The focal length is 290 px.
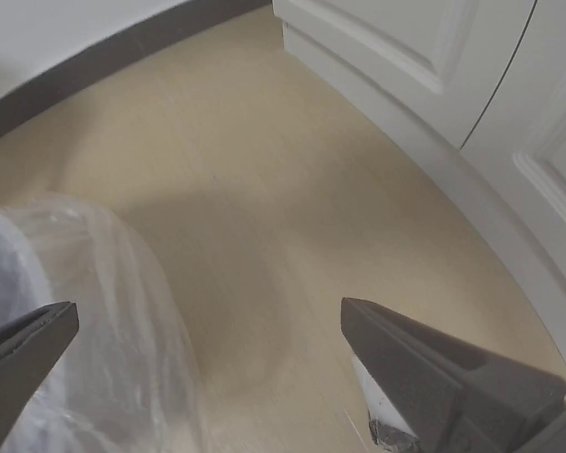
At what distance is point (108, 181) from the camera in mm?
411

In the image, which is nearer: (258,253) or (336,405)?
(336,405)

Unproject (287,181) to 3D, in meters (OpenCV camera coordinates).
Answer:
(0.008, -0.063, 0.409)

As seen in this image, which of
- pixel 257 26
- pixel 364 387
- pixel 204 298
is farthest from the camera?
pixel 257 26

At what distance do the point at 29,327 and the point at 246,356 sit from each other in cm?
28.9

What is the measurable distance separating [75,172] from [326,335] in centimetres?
47.7

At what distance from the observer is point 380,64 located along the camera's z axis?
13.01 inches

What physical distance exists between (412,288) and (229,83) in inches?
17.86

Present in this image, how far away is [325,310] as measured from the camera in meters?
0.341

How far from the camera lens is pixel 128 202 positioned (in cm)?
39.7

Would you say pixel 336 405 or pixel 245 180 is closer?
pixel 336 405

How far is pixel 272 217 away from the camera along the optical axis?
0.387 meters

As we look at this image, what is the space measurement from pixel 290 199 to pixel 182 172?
17.0 centimetres

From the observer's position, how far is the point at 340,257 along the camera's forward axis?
1.199 feet

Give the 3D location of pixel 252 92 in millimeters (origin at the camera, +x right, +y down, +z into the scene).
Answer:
(-48, -241, 485)

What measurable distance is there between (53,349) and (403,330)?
0.324ft

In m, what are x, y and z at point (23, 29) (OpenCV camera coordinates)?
(-0.505, -0.379, 0.324)

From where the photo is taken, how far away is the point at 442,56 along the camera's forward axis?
25.4 centimetres

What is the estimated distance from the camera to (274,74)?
1.654ft

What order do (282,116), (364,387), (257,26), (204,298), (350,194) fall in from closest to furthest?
1. (364,387)
2. (204,298)
3. (350,194)
4. (282,116)
5. (257,26)

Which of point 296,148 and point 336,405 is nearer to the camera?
point 336,405

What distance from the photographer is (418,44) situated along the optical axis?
10.53 inches

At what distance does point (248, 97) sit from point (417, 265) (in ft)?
1.234
